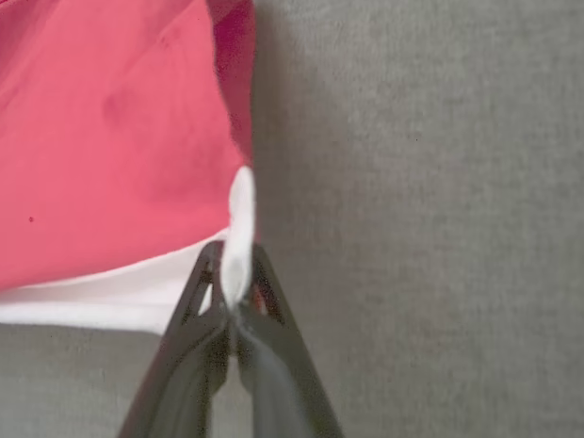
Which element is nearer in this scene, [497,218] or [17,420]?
[497,218]

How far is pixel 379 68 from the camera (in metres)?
0.147

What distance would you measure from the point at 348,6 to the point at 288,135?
45mm

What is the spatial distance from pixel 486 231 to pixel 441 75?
46mm

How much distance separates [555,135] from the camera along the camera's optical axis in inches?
5.20

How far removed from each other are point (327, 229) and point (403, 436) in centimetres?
6.3

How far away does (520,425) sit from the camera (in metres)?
0.130

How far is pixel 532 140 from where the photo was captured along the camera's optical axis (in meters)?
0.133

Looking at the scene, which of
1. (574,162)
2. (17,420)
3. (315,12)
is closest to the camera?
(574,162)

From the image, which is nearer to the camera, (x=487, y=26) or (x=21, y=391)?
(x=487, y=26)

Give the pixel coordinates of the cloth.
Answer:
(28,152)

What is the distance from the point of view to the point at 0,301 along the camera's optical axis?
7.40 inches

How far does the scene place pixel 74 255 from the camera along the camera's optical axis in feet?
0.563

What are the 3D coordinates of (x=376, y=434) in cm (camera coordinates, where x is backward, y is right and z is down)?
(-14.0, 2.4, 6.3)

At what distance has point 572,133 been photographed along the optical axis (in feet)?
0.430

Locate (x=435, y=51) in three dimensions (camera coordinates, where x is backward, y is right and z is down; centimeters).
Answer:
(-14.3, 4.2, -4.9)

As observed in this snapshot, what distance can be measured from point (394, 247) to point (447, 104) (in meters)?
0.044

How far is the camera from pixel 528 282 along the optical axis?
13.1 centimetres
